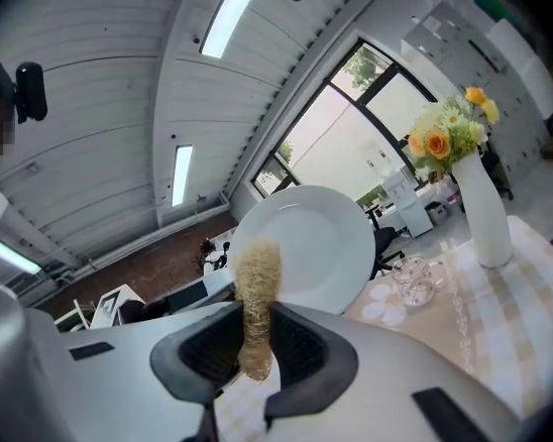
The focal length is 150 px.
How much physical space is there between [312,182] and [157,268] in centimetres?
359.8

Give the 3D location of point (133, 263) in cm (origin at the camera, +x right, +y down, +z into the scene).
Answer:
(-287.8, 85.7, 224.1)

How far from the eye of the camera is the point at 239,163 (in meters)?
3.228

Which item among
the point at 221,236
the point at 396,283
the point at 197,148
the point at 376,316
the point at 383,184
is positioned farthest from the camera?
the point at 221,236

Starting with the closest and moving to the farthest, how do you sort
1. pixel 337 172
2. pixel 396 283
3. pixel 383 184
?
pixel 396 283
pixel 383 184
pixel 337 172

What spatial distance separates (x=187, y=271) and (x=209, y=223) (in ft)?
4.471

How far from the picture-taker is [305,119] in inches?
98.33

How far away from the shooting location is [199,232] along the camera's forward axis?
11.180 ft

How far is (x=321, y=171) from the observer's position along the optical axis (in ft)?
9.019

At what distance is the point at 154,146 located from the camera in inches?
54.07

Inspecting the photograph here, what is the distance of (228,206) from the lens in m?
4.009

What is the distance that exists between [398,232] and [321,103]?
236.1cm

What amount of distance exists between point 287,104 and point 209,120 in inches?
51.45

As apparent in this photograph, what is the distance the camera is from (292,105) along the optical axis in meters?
2.203

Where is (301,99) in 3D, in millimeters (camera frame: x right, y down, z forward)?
(447, -1983, 2143)

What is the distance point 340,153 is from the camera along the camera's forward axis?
242.4 cm

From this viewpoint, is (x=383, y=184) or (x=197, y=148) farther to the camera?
(x=197, y=148)

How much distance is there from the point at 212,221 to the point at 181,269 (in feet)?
4.849

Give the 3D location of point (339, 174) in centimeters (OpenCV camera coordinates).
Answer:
(111.7, -82.5, 257.9)

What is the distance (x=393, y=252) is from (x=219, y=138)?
120.82 inches

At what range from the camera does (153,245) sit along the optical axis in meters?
2.657

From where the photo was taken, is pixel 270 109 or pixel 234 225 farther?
pixel 234 225

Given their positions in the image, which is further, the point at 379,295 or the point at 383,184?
the point at 383,184
